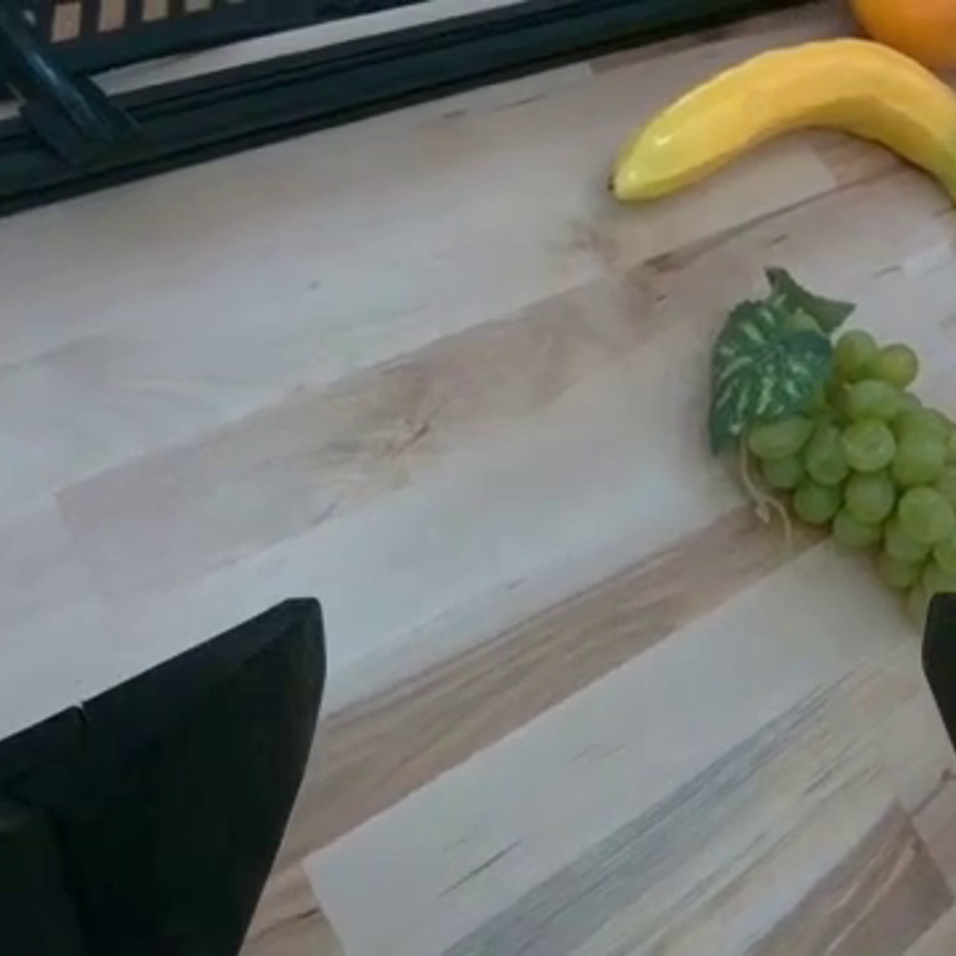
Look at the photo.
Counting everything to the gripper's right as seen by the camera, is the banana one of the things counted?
yes
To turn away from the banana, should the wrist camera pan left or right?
left
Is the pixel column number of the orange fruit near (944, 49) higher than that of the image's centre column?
yes
